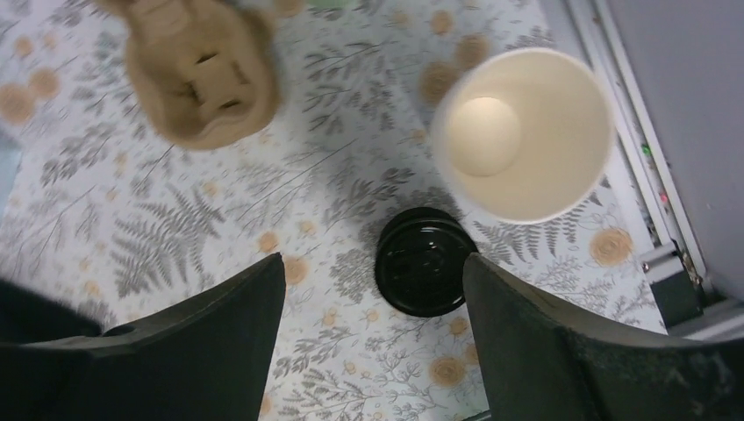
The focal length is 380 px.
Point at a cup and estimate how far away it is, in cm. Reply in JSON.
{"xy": [523, 126], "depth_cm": 29.0}
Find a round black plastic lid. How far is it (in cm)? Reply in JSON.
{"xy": [425, 245], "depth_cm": 31.6}
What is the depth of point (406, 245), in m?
0.313
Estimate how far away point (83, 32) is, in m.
0.367
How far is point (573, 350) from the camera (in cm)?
6.7
